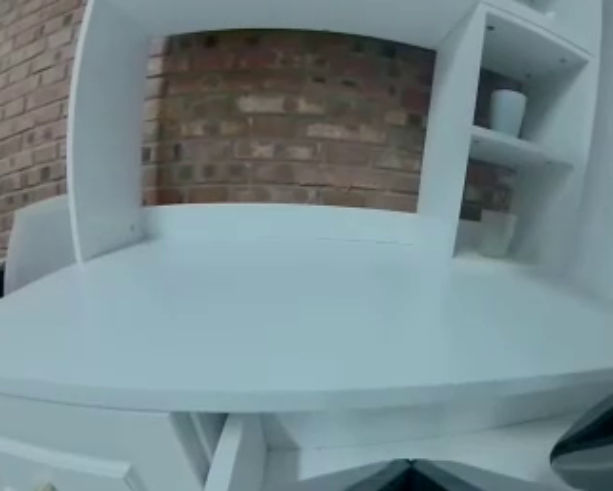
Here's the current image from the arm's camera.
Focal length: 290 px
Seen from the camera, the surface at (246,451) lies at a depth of 0.185 metres.
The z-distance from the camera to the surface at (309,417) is 0.238 metres.
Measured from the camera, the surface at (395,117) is 0.764 metres away.
